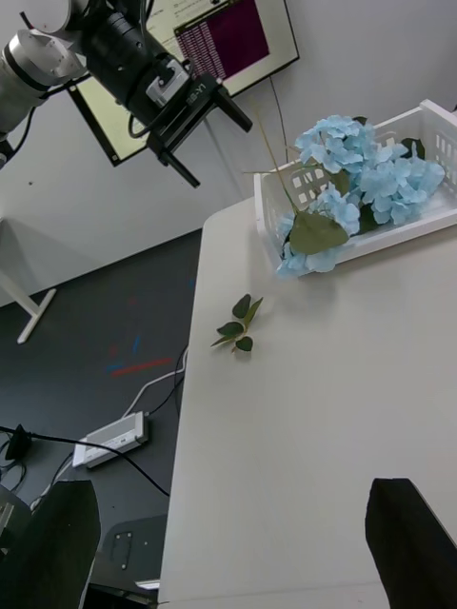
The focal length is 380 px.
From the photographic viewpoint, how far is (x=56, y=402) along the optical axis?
2064 millimetres

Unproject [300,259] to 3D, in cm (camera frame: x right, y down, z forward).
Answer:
(12.8, -7.8, 62.5)

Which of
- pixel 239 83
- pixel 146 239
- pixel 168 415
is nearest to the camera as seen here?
pixel 168 415

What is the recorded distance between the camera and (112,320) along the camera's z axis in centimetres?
241.7

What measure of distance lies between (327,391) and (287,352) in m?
0.10

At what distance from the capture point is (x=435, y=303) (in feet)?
1.73

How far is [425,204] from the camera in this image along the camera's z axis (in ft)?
2.19

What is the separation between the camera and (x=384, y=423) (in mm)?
439

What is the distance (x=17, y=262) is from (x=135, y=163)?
1.42m

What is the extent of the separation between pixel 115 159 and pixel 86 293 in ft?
4.54

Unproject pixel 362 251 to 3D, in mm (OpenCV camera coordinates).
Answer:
(233, -91, 630)

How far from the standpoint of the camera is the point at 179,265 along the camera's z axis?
2.54 meters

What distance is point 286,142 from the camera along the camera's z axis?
7.449 ft

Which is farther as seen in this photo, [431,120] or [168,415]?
[168,415]

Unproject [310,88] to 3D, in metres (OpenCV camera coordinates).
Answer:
(0.483, -1.206, 2.061)

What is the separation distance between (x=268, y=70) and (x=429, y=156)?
1.53 m

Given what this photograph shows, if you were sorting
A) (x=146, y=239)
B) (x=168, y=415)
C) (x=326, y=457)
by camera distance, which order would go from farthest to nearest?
(x=146, y=239), (x=168, y=415), (x=326, y=457)

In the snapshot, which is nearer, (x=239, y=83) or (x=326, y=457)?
(x=326, y=457)

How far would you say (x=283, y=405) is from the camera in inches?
20.39

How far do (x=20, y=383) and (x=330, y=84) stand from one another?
2.59 m

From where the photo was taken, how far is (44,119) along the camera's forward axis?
7.427 ft

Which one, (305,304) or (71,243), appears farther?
(71,243)

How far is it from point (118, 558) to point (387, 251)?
43.77 inches
